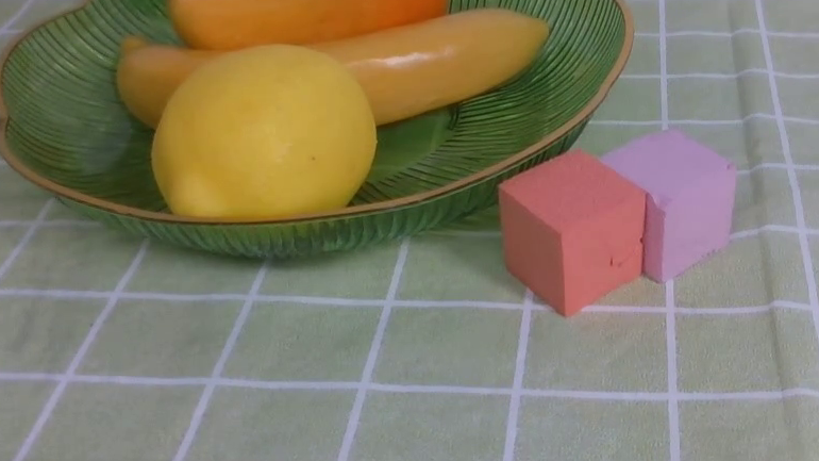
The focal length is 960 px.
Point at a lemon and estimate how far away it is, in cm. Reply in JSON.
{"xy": [265, 135], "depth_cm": 29.8}
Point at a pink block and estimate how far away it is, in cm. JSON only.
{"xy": [663, 162], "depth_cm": 32.6}
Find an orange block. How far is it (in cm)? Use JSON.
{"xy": [572, 210], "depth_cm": 30.5}
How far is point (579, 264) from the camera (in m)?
0.308
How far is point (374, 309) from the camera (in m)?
0.327
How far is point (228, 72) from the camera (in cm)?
30.6
